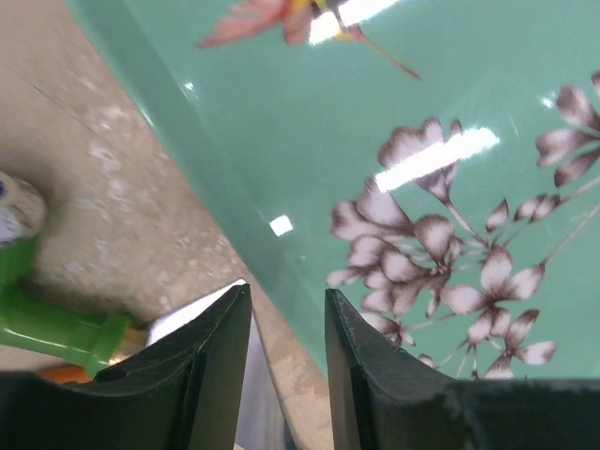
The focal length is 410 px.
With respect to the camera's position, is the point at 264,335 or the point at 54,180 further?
the point at 264,335

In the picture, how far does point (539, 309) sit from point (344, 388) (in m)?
0.17

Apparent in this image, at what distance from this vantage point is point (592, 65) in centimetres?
14.4

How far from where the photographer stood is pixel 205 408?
0.276 feet

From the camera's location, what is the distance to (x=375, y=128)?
147 mm

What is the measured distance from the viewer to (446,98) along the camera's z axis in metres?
0.14

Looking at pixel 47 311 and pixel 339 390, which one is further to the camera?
pixel 47 311

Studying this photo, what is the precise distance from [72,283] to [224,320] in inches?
3.95

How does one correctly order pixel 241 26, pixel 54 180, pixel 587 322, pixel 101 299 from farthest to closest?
pixel 587 322
pixel 101 299
pixel 54 180
pixel 241 26

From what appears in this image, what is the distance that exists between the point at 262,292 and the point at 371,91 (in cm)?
9.6

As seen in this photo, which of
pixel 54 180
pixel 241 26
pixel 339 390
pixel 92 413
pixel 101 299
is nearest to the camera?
pixel 92 413

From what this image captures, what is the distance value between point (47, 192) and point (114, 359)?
0.07m

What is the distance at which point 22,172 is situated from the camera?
5.80 inches

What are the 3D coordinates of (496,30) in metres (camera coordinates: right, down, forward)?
(0.066, -0.065, 0.135)

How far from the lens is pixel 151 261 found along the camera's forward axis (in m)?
0.17

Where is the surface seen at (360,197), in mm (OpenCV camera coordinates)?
(24, -11, 161)

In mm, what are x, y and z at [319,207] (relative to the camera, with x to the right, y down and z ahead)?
(8, -7, 161)

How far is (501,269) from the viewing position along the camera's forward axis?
18.4 cm

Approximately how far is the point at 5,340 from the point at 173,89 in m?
0.12

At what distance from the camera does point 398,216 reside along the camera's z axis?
0.17 meters

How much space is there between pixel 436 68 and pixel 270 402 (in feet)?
0.59

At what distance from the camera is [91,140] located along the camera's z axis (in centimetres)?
14.4
